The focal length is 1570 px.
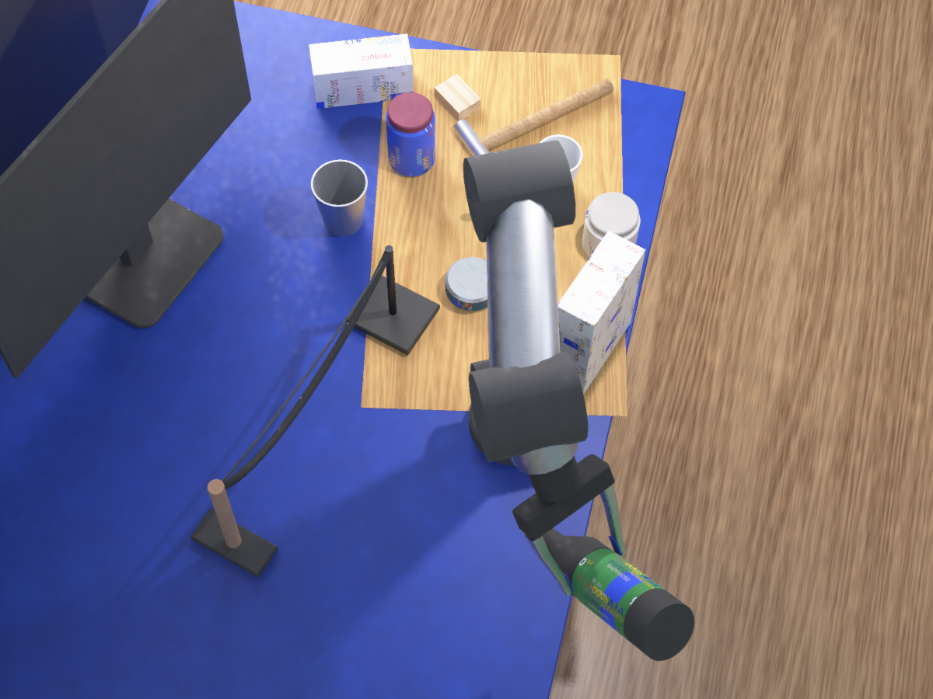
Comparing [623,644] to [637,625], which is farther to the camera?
[623,644]

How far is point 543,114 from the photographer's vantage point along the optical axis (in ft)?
8.66

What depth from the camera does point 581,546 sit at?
6.491 ft

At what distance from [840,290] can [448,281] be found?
1.14 m

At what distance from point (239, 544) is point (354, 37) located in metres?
0.96

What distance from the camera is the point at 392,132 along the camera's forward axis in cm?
251.4

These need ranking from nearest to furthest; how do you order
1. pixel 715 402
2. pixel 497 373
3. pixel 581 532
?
pixel 497 373, pixel 581 532, pixel 715 402

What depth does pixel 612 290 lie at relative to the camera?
2.25 metres

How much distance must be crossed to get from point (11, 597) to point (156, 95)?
2.482 ft

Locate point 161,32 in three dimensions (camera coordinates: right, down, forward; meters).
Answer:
(-0.431, -0.449, 2.220)

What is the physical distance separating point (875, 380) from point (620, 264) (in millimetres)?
1101

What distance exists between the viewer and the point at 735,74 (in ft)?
11.62

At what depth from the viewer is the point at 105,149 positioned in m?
2.24

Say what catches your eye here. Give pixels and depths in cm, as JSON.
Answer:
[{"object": "block", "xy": [457, 97], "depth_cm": 265.5}, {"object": "box", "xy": [599, 304], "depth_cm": 224.2}]

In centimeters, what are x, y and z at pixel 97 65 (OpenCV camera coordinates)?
(-61.4, -47.3, 261.4)

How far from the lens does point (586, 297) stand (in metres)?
2.25

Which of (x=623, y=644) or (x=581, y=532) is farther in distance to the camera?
(x=623, y=644)

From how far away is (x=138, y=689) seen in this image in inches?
86.34
